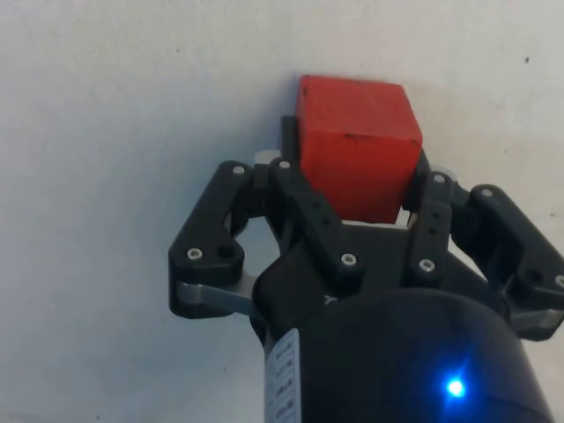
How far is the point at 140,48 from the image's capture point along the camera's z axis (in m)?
0.25

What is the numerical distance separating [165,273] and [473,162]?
0.20m

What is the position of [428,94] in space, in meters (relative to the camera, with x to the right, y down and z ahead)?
(0.072, -0.063, 0.269)

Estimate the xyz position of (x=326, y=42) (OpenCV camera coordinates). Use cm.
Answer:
(2.0, -8.3, 25.2)

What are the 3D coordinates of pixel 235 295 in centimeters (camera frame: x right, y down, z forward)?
(-1.4, 2.2, 15.5)

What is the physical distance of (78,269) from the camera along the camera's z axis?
34.7 centimetres

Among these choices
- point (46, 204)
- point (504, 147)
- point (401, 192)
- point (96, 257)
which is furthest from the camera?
point (96, 257)

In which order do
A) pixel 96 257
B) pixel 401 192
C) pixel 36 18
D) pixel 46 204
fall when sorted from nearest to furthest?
pixel 401 192, pixel 36 18, pixel 46 204, pixel 96 257

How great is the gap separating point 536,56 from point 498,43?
0.068 feet

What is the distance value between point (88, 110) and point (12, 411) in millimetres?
309

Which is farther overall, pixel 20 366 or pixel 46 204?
pixel 20 366

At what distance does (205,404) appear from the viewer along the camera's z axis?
1.467 feet

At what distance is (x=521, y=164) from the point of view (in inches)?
11.65

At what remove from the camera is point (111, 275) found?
35.1 centimetres

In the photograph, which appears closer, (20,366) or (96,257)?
(96,257)

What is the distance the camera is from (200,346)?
1.309 feet

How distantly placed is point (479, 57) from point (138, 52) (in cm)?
16.2

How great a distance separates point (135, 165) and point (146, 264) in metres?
0.08

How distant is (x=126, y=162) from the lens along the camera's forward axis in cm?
29.4

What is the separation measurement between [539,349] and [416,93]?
239 millimetres

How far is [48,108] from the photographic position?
0.27 meters

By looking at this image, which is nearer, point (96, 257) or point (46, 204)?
point (46, 204)

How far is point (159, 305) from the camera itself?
14.56 inches
